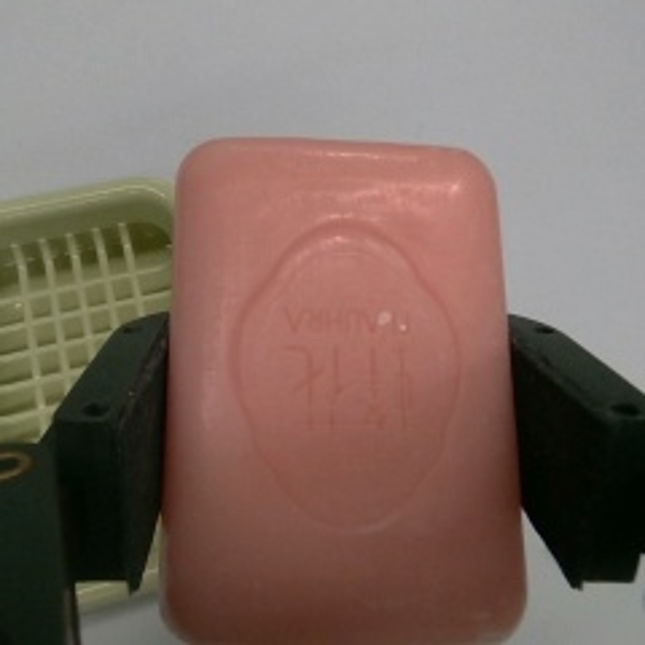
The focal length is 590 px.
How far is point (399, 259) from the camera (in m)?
0.084
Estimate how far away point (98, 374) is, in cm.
7.8
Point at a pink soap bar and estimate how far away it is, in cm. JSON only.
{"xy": [342, 514], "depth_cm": 7.8}
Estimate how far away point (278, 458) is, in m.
0.079
